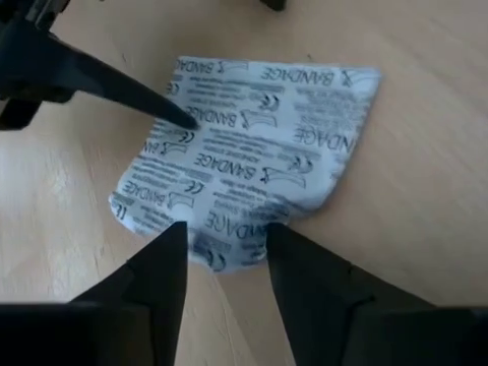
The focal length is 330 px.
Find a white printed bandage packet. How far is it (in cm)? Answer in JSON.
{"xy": [240, 174], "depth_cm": 10.4}
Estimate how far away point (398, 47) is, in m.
0.09
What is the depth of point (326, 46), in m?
0.10
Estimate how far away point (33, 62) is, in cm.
11.7
